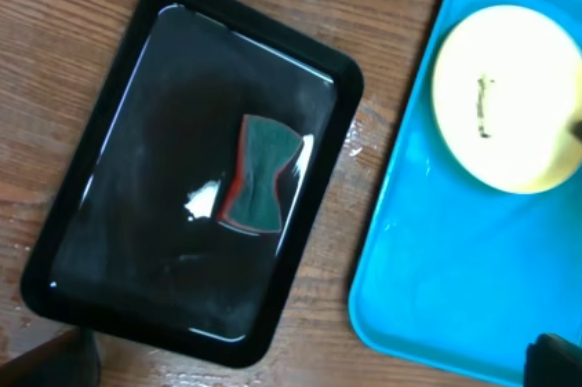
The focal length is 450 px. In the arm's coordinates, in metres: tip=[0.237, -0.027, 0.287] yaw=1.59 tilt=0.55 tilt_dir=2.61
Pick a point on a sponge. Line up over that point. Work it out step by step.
Sponge: at (257, 174)
Going straight down, the gripper lands at: (203, 237)
Gap right in the image ≈ 0.044 m
Gap up in the image ≈ 0.054 m
Image right, in the arm's axes = (cos(yaw), sin(yaw)) = (cos(1.59), sin(1.59)) = (-0.019, 1.000)
Image up, in the arm's axes = (-sin(yaw), cos(yaw)) = (-1.000, -0.019)
Move = gap right * image right + gap up * image up = 0.044 * (-0.019, 1.000) + 0.054 * (-1.000, -0.019) = (-0.055, 0.043) m
New position = tip + move = (0.237, -0.027) + (-0.055, 0.043) = (0.182, 0.016) m
Distance to move = sqrt((-0.055)^2 + 0.043^2) = 0.070 m
Already lined up (within 0.02 m)? 0.070 >= 0.02, so no
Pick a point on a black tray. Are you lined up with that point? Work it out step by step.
Black tray: at (106, 193)
Going straight down, the gripper lands at: (203, 237)
Gap right in the image ≈ -0.075 m
Gap up in the image ≈ 0.035 m
Image right, in the arm's axes = (cos(yaw), sin(yaw)) = (cos(1.59), sin(1.59)) = (-0.019, 1.000)
Image up, in the arm's axes = (-sin(yaw), cos(yaw)) = (-1.000, -0.019)
Move = gap right * image right + gap up * image up = -0.075 * (-0.019, 1.000) + 0.035 * (-1.000, -0.019) = (-0.034, -0.076) m
New position = tip + move = (0.237, -0.027) + (-0.034, -0.076) = (0.203, -0.103) m
Distance to move = sqrt((-0.034)^2 + (-0.076)^2) = 0.083 m
Lined up (within 0.02 m)? 0.083 >= 0.02, so no
